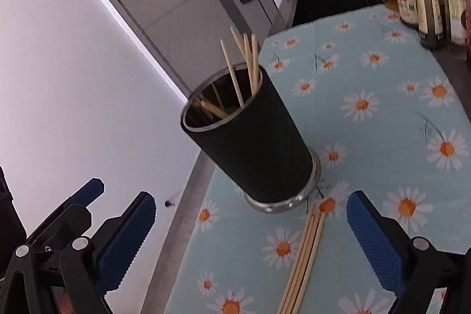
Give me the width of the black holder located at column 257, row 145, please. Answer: 9.5 cm, roughly.
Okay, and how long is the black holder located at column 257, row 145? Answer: close to 19.6 cm
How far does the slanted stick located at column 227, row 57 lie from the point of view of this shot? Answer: Looks like 27.1 cm.
